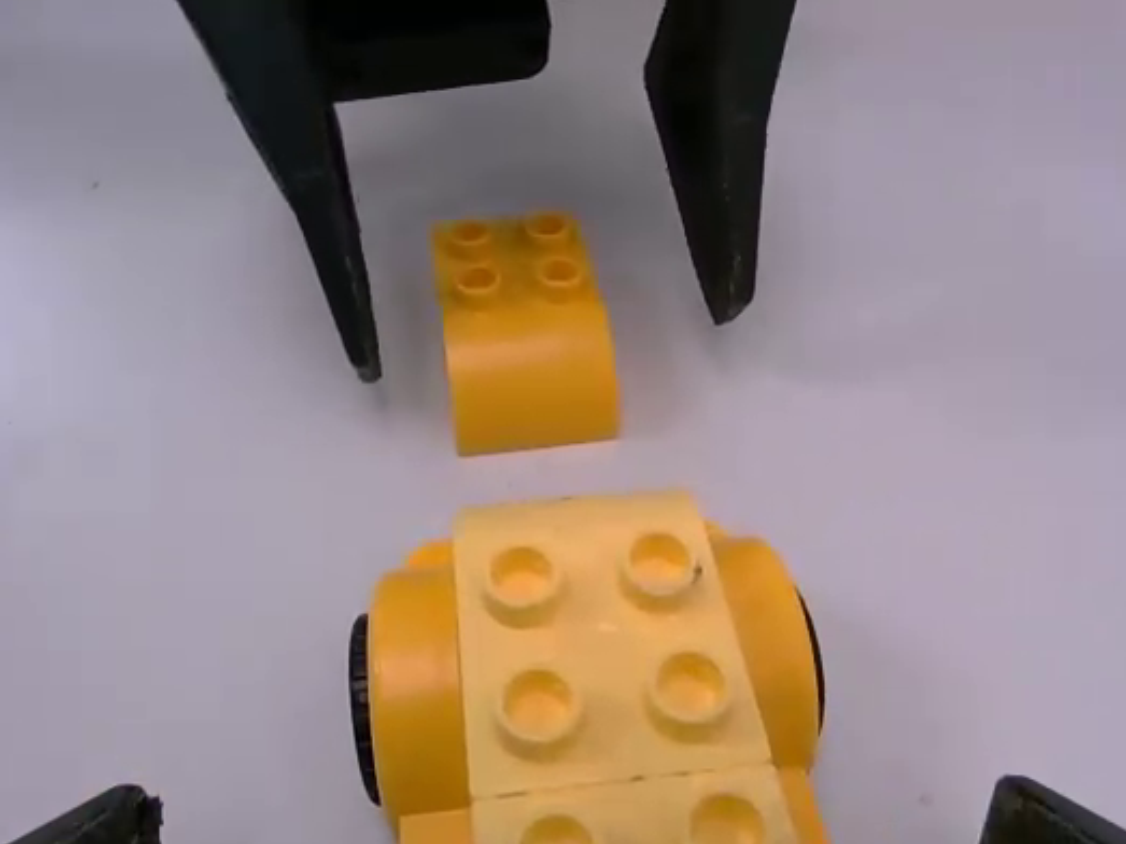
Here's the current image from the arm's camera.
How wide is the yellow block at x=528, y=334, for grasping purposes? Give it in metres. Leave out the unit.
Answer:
0.032
